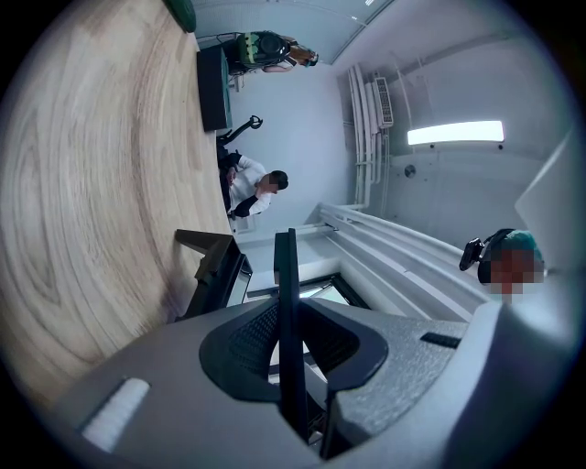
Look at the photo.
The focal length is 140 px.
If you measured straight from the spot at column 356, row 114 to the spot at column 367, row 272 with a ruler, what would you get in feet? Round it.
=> about 9 ft
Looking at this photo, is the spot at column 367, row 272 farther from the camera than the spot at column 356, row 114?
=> no
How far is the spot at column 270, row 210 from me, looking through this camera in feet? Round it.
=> about 8 ft
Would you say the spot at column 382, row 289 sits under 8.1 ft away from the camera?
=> yes
